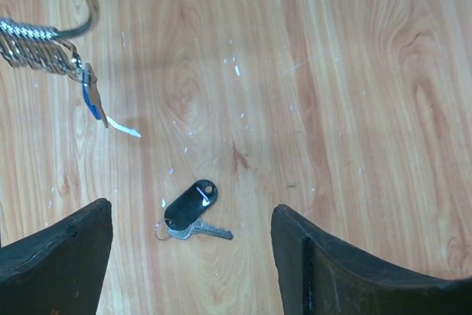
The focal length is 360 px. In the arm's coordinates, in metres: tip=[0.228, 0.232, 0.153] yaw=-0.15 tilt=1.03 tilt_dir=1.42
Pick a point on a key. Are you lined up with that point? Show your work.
Key: at (199, 227)
Where the gripper would land if it went straight down: (199, 215)
Gap right in the picture ≈ 0.001 m
Gap up in the picture ≈ -0.009 m
Picture right, in the arm's axes = (cos(yaw), sin(yaw)) = (cos(-0.15), sin(-0.15)) = (0.989, -0.149)
Picture up, in the arm's axes = (-sin(yaw), cos(yaw)) = (0.149, 0.989)
Move = gap right · picture right + gap up · picture up = 0.001 · (0.989, -0.149) + (-0.009) · (0.149, 0.989) = (0.000, -0.009) m
Target = tip + move = (0.228, 0.232) + (0.000, -0.009) = (0.228, 0.223) m
Distance to move = √(0.000² + (-0.009)²) = 0.009 m
Lined up (within 0.02 m)? 0.009 < 0.02, so yes
